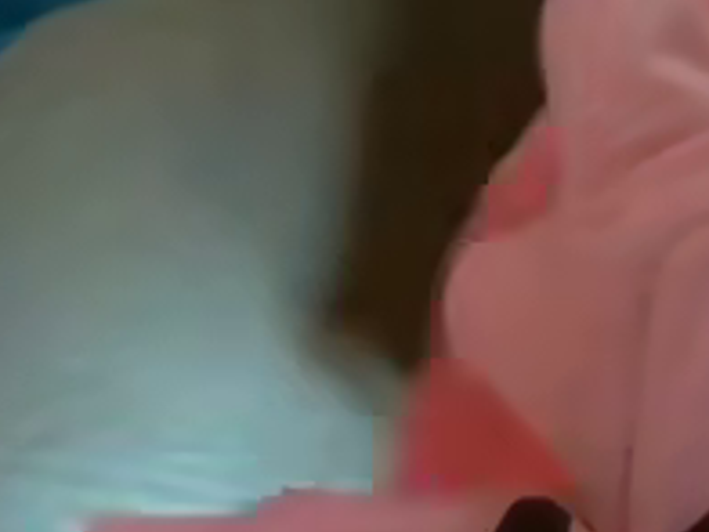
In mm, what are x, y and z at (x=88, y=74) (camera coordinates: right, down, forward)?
(-46, -35, 222)

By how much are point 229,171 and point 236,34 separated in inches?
0.99

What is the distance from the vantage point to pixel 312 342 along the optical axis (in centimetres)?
22.8

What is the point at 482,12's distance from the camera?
0.716 feet

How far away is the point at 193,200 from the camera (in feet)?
0.74

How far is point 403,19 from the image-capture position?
0.22m

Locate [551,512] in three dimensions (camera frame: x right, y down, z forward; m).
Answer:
(0.015, 0.018, 0.089)

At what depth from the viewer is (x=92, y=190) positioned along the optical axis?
22.4 cm

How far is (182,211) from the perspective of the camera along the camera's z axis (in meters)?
0.23

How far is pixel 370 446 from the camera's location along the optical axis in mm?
230

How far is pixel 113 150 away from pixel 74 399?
4.5 cm

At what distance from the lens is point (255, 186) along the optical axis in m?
0.22

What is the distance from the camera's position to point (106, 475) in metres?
0.23

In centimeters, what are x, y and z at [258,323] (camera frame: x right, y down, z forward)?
(-1.6, 1.0, 22.7)

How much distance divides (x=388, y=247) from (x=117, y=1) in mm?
66
